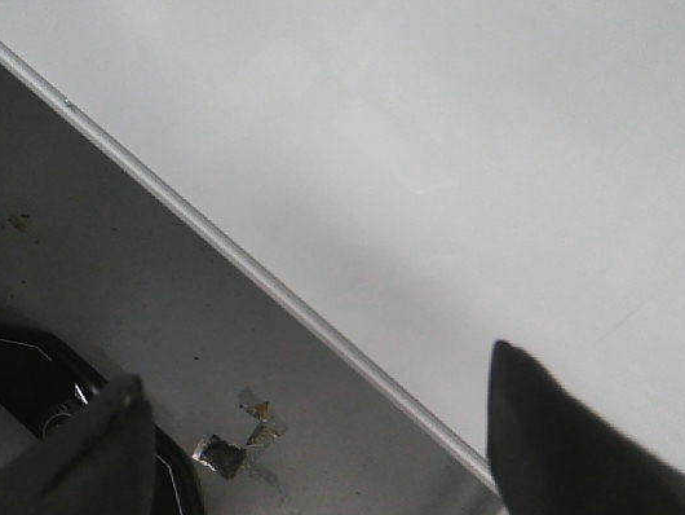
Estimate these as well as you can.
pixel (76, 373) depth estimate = 96.5 cm
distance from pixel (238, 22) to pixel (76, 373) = 77.5 cm
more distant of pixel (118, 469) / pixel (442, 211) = Pixel (442, 211)
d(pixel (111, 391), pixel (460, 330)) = 30.0 cm
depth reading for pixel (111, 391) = 10.1 cm
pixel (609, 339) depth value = 33.5 cm
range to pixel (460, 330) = 38.0 cm
